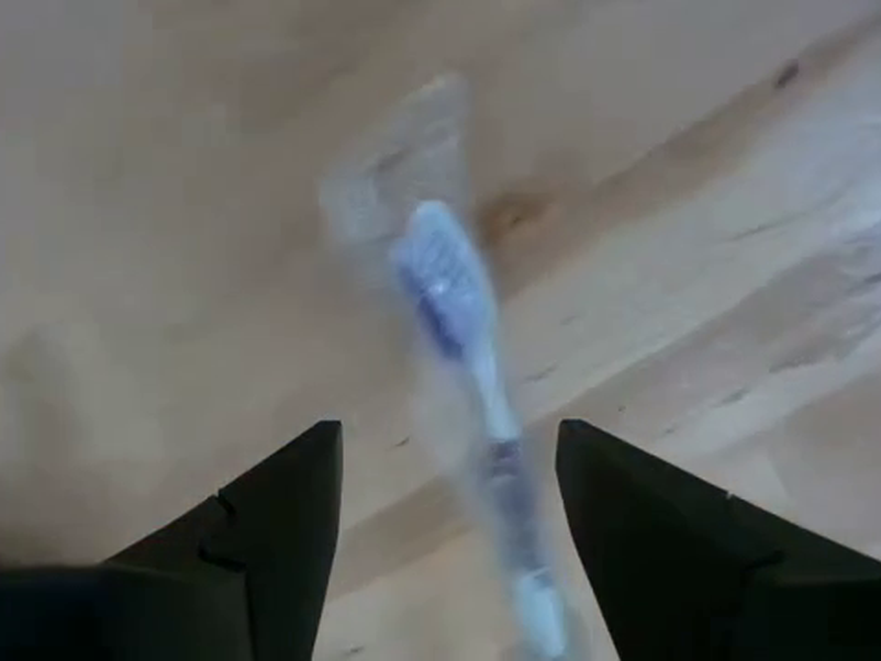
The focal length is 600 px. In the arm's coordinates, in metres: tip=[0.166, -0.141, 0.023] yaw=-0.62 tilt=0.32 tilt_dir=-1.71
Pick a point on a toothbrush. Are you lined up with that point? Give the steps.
Toothbrush: pixel (470, 368)
Going straight down, the gripper lands at: (416, 341)
Gap right in the picture ≈ 0.013 m
Gap up in the picture ≈ -0.009 m
Picture right, in the arm's axes = (cos(yaw), sin(yaw)) = (cos(-0.62), sin(-0.62)) = (0.814, -0.581)
Picture up, in the arm's axes = (-sin(yaw), cos(yaw)) = (0.581, 0.814)
Move = gap right × picture right + gap up × picture up = 0.013 × (0.814, -0.581) + (-0.009) × (0.581, 0.814) = (0.005, -0.015) m
New position = tip + move = (0.166, -0.141) + (0.005, -0.015) = (0.171, -0.156) m
Distance to move = √(0.005² + (-0.015)²) = 0.016 m
Lined up (within 0.02 m)? 0.016 < 0.02, so yes
